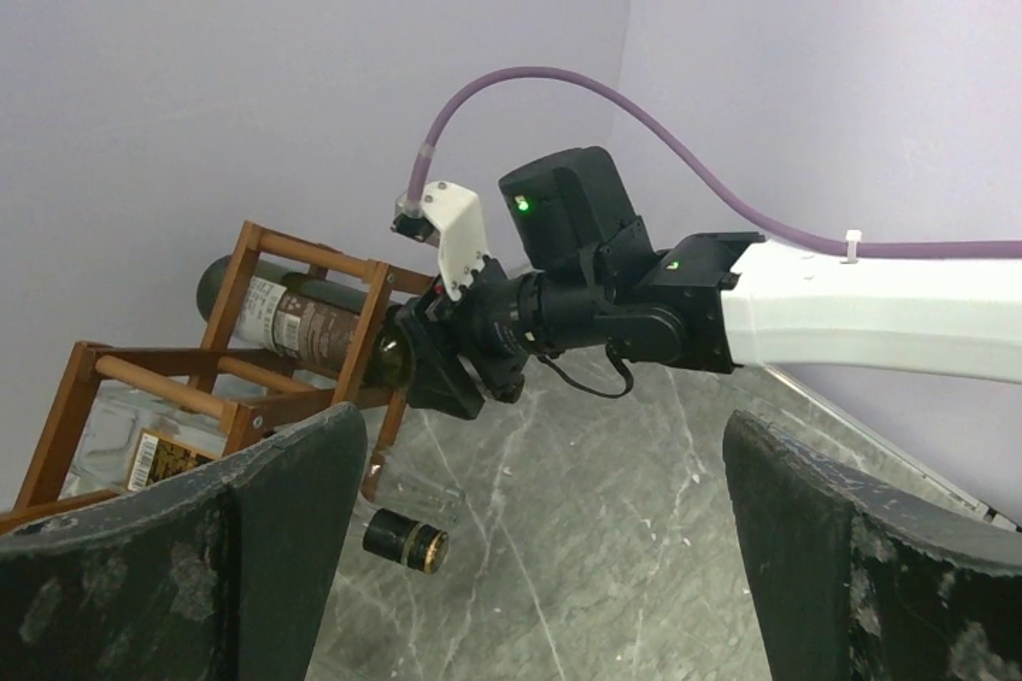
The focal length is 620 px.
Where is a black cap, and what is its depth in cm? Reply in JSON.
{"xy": [400, 539], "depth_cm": 39.2}
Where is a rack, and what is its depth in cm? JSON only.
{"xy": [223, 375], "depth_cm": 49.3}
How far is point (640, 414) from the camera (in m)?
0.692
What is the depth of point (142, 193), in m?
0.492
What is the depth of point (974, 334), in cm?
26.4
